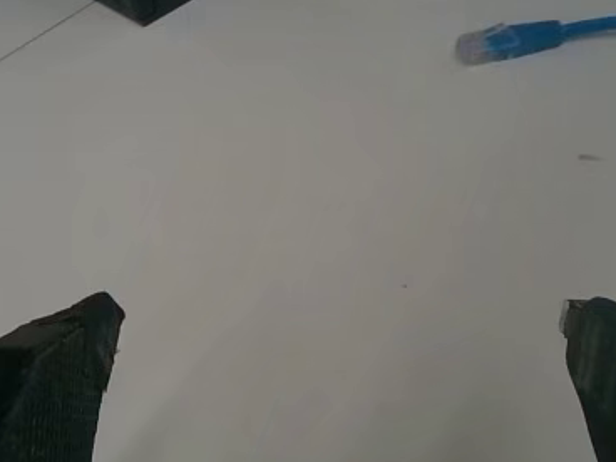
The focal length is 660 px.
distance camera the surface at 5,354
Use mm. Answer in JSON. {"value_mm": 74}
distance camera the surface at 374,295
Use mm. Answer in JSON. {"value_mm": 180}
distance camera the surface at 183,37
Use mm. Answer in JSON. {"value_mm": 285}
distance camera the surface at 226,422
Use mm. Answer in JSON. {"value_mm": 151}
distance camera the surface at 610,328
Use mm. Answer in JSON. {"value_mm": 87}
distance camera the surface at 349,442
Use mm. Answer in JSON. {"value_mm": 146}
